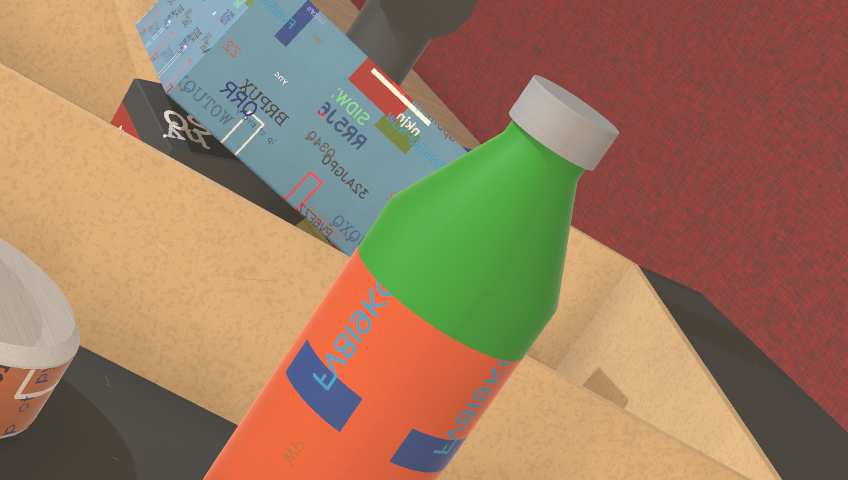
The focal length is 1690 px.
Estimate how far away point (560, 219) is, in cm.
48.9
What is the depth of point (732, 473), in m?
0.65
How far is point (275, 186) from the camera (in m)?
0.62
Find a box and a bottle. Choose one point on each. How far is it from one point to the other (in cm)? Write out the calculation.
Box: pixel (296, 106), depth ~ 61.5 cm
Bottle: pixel (429, 309), depth ~ 47.9 cm
Difference in the image plane ~ 8.3 cm
Depth difference = 61.5 - 47.9 = 13.6 cm
Total distance = sqrt(difference in the image plane**2 + depth difference**2) = sqrt(8.3**2 + 13.6**2) = 15.9 cm
